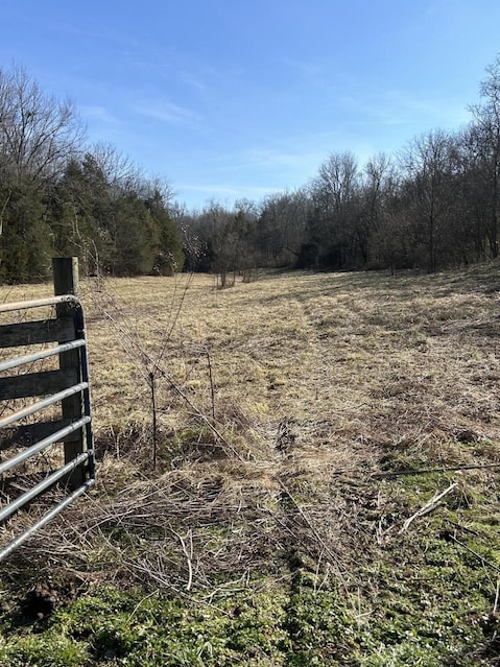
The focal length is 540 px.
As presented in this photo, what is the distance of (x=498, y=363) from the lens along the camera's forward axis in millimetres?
8887

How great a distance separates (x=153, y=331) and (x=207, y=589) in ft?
38.9

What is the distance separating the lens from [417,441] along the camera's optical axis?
5.29 m

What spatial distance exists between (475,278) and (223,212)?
78.4 feet

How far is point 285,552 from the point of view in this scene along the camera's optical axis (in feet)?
11.1

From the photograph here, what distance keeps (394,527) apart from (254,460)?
1.56 meters

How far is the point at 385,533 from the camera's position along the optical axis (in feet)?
11.7

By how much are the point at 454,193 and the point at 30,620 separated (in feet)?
123

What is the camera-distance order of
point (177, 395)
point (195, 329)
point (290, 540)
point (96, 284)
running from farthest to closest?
1. point (195, 329)
2. point (177, 395)
3. point (96, 284)
4. point (290, 540)

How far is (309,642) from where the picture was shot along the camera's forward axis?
2.51 meters

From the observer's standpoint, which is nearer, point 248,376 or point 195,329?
point 248,376

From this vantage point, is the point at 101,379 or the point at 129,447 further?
the point at 101,379

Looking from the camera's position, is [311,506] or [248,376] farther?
[248,376]

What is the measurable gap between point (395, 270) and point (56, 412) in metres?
35.0

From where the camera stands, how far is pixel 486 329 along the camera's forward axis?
479 inches

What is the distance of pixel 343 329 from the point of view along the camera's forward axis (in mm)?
13674

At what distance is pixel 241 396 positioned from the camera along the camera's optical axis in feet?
24.2

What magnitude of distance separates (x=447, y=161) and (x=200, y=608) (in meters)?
39.9

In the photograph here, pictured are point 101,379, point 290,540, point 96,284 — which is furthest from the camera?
point 101,379

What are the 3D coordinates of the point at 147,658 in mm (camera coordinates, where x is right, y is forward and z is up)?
(-471, 2373, -1494)

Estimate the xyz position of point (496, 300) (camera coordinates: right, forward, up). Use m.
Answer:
(7.09, 15.96, 0.93)

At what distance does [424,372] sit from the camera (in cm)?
857

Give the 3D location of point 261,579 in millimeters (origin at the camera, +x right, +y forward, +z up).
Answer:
(68, 3087, -1449)
